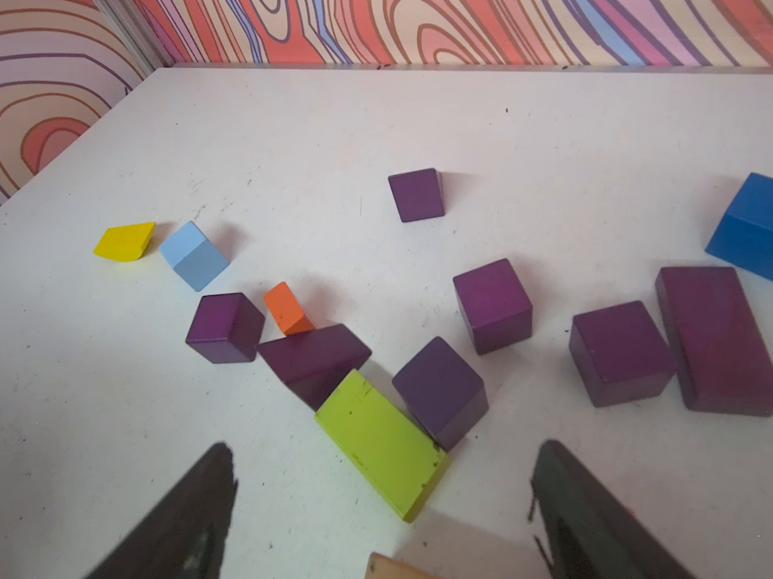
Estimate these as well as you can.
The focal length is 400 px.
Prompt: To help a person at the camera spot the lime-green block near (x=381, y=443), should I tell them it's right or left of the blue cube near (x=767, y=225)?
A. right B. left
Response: B. left

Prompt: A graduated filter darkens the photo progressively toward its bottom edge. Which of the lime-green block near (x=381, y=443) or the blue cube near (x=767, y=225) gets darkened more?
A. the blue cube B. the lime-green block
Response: B. the lime-green block

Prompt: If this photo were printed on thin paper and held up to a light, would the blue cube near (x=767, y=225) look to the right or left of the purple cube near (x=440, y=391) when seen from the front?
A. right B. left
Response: A. right

